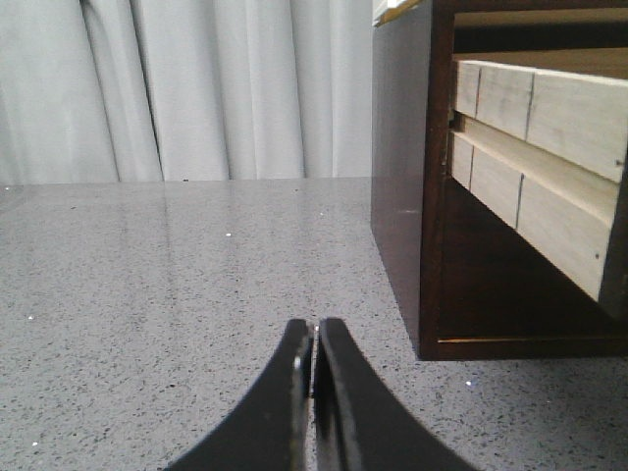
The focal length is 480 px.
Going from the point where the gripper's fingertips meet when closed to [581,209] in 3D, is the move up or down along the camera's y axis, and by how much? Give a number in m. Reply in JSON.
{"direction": "up", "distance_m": 0.035}

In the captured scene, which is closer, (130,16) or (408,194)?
(408,194)

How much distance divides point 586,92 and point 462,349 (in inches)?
7.71

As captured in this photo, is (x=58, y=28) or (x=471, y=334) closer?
(x=471, y=334)

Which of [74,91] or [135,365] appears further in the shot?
[74,91]

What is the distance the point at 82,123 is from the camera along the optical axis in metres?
0.747

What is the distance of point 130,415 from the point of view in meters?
0.264

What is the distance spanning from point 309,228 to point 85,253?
234 mm

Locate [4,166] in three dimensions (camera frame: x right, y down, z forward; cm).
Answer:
(-49.2, -7.9, 77.4)

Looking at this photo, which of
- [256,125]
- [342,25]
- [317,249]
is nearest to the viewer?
[317,249]

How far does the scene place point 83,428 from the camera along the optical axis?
255 millimetres

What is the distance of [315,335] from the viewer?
4.55 inches

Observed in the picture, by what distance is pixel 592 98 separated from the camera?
140 mm

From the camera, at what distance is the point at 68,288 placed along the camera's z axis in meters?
0.415

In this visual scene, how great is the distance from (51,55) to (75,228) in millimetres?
299

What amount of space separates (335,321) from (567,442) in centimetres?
19.1

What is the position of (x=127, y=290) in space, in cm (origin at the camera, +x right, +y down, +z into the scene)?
(-15.7, 6.3, 40.7)

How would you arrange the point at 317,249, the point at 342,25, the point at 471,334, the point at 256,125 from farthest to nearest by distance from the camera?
the point at 256,125
the point at 342,25
the point at 317,249
the point at 471,334

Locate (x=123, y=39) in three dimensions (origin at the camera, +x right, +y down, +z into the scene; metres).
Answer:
(-0.277, -0.255, 0.705)

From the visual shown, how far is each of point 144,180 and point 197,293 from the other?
1.446 ft

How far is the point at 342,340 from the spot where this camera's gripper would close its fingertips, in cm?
2.0

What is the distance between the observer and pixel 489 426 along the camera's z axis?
248 millimetres

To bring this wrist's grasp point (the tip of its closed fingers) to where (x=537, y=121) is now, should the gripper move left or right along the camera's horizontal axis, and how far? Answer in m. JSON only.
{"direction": "right", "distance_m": 0.079}

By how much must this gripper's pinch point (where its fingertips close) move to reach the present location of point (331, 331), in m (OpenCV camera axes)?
(0.004, -0.008, -0.013)

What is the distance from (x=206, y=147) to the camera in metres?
0.761

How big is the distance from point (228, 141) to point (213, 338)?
48.7 centimetres

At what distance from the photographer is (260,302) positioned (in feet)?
1.246
